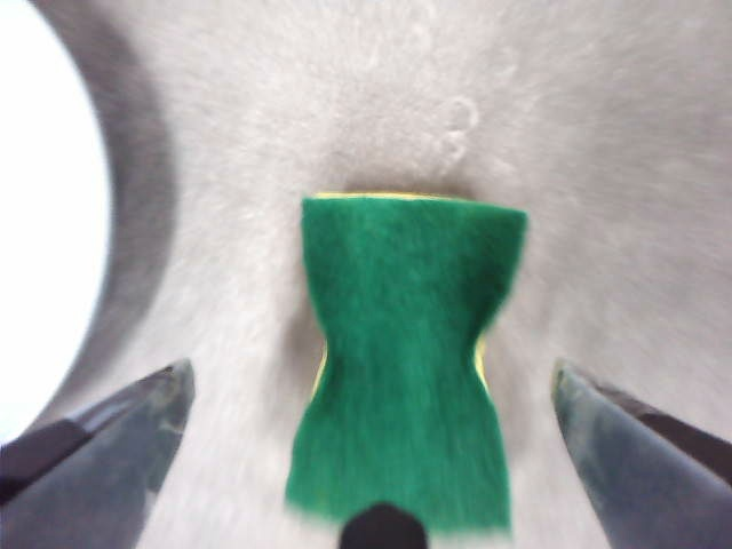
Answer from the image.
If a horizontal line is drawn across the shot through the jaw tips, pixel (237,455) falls below it.
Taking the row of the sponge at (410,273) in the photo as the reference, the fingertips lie below it.
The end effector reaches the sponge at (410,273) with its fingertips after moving 10 mm to the right, 19 mm up and 21 mm forward.
